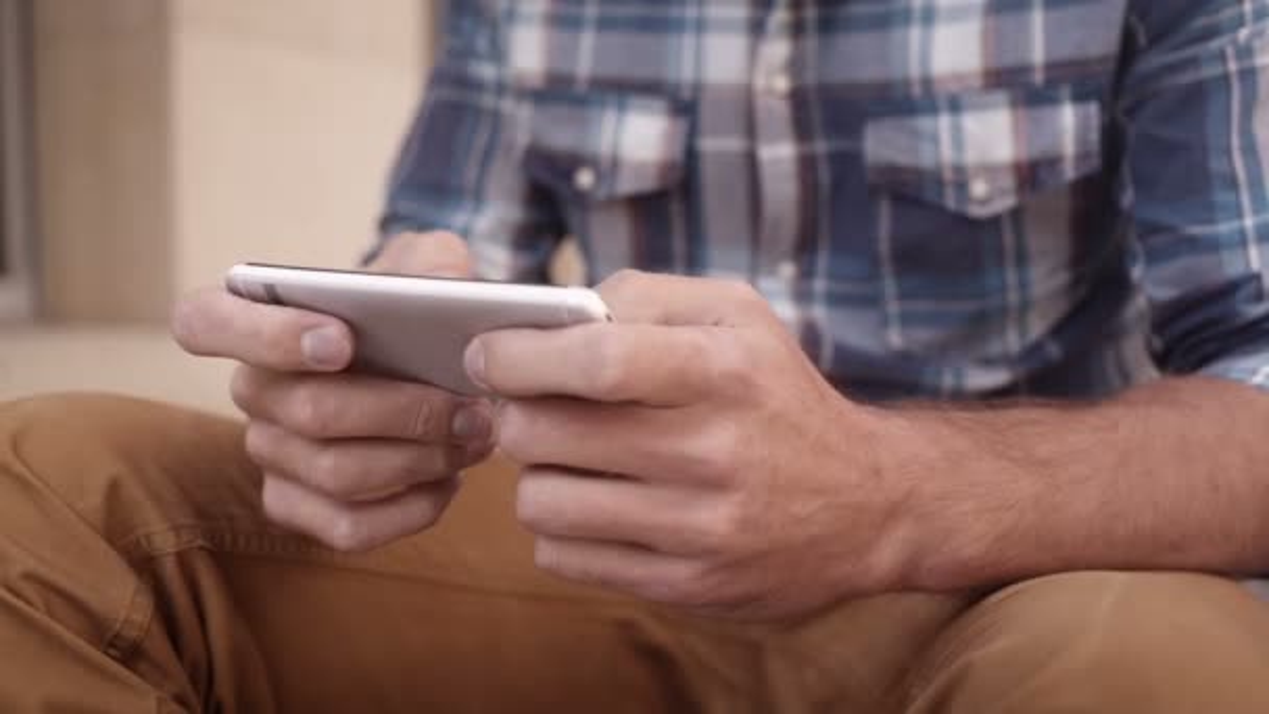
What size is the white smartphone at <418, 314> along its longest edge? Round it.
It measures roughly 13 cm.
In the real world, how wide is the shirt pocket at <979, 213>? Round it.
Probably around 13 cm.
